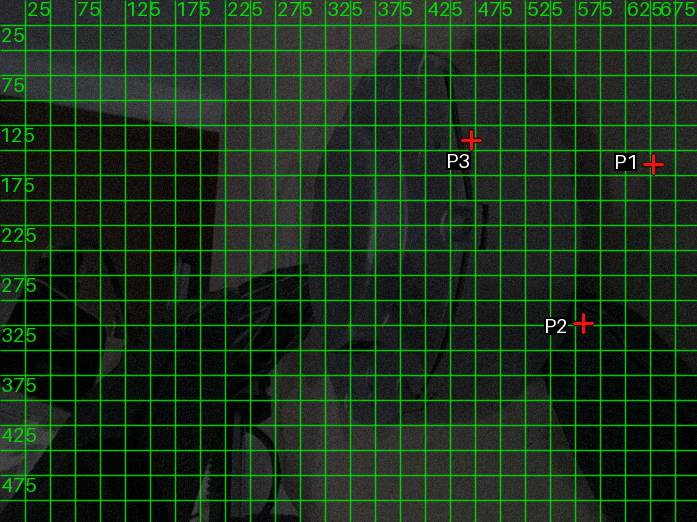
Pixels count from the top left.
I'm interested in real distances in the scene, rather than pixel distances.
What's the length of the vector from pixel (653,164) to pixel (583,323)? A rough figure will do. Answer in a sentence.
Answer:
As the crow flies, pixel (653,164) to pixel (583,323) is 3 centimeters.
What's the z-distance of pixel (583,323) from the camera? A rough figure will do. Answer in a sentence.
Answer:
Looking through the camera, pixel (583,323) is about 8 centimeters away.
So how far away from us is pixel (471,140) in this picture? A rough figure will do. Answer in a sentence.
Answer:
In camera coordinates, pixel (471,140) has a depth of 8 centimeters.
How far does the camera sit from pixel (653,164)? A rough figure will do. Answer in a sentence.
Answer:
The photo places pixel (653,164) at a depth of 8 centimeters.
